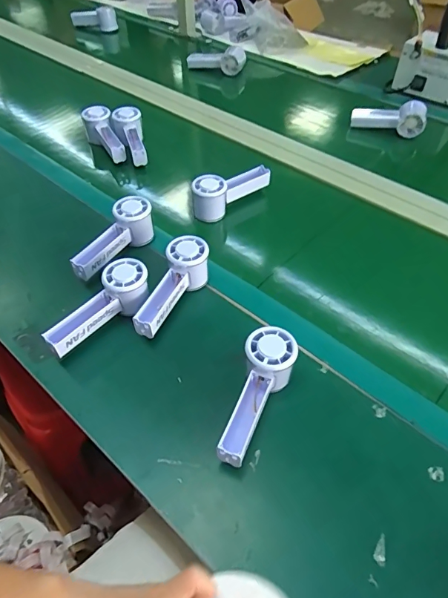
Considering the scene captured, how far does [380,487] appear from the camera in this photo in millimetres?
434

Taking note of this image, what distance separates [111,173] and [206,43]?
74.4 cm

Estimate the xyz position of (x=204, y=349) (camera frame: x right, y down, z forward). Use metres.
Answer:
(-0.025, 0.065, 0.545)

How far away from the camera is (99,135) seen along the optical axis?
0.90 metres

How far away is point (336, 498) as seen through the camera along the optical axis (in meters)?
0.43

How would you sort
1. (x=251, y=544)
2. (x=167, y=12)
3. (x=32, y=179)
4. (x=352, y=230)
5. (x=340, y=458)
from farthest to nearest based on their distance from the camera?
(x=167, y=12)
(x=32, y=179)
(x=352, y=230)
(x=340, y=458)
(x=251, y=544)

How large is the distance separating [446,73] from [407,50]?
4.27 inches

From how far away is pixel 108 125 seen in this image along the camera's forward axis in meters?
0.89

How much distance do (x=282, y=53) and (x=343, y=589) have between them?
50.85 inches

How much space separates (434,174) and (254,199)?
3.206 ft

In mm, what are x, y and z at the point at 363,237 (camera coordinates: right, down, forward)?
(223, -99, 673)

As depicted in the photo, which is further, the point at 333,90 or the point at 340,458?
the point at 333,90

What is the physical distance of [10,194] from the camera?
83.9 cm

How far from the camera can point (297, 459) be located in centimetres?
45.2

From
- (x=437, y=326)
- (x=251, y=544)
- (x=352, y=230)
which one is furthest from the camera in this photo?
(x=352, y=230)

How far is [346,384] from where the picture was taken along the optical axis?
50.5 centimetres

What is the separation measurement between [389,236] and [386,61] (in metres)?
0.84

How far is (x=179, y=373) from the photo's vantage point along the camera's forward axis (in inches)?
20.58

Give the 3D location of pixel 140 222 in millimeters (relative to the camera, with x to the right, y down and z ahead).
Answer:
(-127, -117, 645)

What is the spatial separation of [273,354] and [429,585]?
0.25 meters

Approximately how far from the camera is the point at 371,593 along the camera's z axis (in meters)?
0.37

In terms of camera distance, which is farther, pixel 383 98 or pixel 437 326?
pixel 383 98

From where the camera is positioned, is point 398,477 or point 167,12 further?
point 167,12
